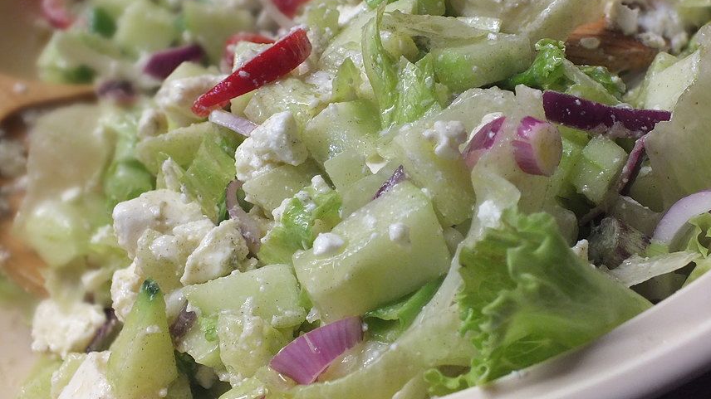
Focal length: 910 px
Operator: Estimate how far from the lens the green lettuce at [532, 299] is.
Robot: Roughly 0.163 metres.
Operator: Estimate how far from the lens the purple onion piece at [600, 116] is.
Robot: Roughly 0.203 metres.
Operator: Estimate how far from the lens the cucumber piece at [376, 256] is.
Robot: Roughly 0.186 metres.
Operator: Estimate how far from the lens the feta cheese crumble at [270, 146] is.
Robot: Roughly 0.213 metres.
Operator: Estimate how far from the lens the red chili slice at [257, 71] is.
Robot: Roughly 0.229 metres.
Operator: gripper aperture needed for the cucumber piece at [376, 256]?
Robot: Roughly 0.019 metres.
